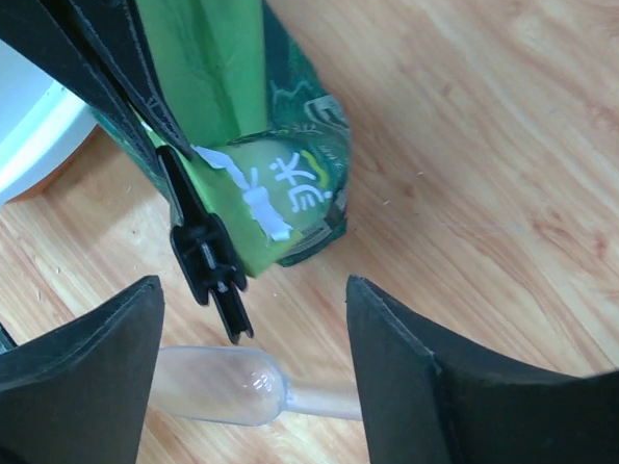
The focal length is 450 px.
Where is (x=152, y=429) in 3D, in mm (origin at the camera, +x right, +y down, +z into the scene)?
(-144, 182, 393)

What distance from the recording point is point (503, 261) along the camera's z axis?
1.191ft

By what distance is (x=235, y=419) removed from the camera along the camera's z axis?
38.0 cm

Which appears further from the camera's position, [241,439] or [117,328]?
[241,439]

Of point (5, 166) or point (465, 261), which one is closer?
point (5, 166)

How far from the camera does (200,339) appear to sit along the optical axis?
0.39m

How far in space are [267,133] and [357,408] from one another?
24.7 cm

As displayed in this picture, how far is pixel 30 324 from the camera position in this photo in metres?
0.41

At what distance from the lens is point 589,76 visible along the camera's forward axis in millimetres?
356

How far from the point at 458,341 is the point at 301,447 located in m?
0.33

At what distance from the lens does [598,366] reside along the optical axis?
357 millimetres

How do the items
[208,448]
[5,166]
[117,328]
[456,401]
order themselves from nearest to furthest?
[456,401] < [117,328] < [5,166] < [208,448]

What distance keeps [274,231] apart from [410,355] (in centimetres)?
13.0

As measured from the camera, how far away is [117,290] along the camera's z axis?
396 mm

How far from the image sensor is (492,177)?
36.3 cm

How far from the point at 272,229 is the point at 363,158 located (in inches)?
7.23

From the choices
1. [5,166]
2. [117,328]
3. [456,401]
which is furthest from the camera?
[5,166]

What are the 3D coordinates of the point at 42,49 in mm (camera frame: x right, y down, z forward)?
(-86, -59, 133)

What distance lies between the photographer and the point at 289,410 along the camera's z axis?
38.0 centimetres

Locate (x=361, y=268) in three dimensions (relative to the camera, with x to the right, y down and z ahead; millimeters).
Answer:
(41, 30, 374)

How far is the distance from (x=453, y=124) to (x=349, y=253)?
0.425ft

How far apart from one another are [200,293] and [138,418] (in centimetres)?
7.2

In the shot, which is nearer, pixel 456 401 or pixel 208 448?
pixel 456 401
